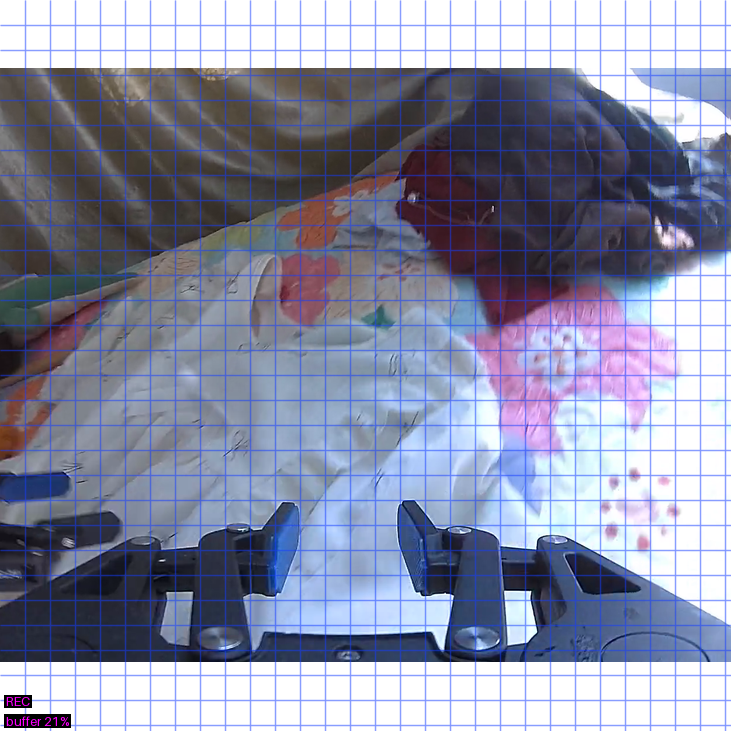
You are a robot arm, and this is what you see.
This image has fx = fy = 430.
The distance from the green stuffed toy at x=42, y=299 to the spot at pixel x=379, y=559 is 584 millimeters.
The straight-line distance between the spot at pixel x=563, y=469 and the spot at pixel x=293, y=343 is 226 millimeters.
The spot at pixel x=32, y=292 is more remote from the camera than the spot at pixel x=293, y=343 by 144 millimeters.
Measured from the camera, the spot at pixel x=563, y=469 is 228 millimeters away.
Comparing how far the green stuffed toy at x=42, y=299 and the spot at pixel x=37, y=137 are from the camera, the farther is the spot at pixel x=37, y=137.
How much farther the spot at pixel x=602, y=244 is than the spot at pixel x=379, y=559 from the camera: 91 millimeters.
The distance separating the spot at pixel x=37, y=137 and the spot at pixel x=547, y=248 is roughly 932 millimeters.
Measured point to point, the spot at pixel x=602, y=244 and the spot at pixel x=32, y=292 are 698 millimeters apart.
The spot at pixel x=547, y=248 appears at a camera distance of 326 millimeters.
